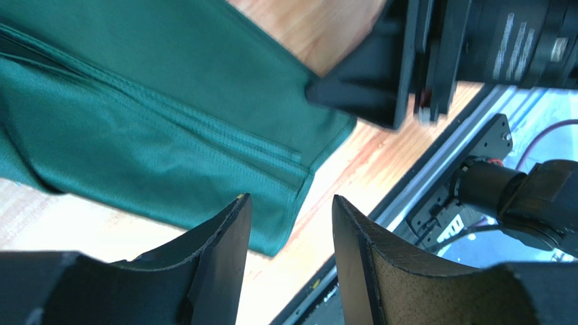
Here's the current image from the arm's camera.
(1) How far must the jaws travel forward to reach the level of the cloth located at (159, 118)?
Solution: Approximately 2.9 inches
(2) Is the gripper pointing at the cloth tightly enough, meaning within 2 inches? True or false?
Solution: False
